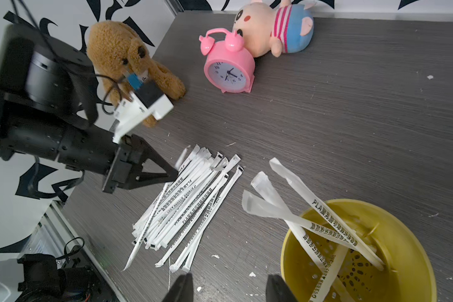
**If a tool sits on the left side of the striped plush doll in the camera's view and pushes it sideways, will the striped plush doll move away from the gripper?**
yes

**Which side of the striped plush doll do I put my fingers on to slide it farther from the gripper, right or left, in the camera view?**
left

